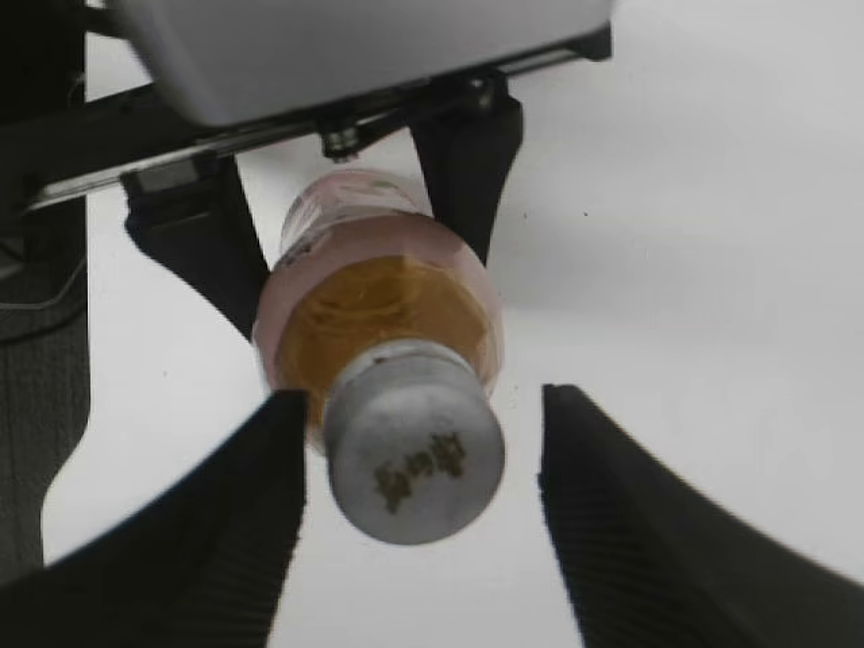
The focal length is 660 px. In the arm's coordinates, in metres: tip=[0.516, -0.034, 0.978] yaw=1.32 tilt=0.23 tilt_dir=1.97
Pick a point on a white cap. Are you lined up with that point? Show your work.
White cap: pixel (412, 451)
Where the gripper would land: (429, 438)
Gap right in the picture ≈ -0.006 m
Gap up in the picture ≈ 0.007 m
Picture right, in the arm's axes = (cos(yaw), sin(yaw)) = (cos(1.32), sin(1.32)) = (0.248, 0.969)
Picture up, in the arm's axes = (-sin(yaw), cos(yaw)) = (-0.969, 0.248)
Move = gap right × picture right + gap up × picture up = -0.006 × (0.248, 0.969) + 0.007 × (-0.969, 0.248) = (-0.008, -0.004) m
New position = tip + move = (0.516, -0.034) + (-0.008, -0.004) = (0.508, -0.038) m
Length of the move = √((-0.008)² + (-0.004)²) = 0.009 m
Lined up (within 0.02 m)? 0.009 < 0.02, so yes
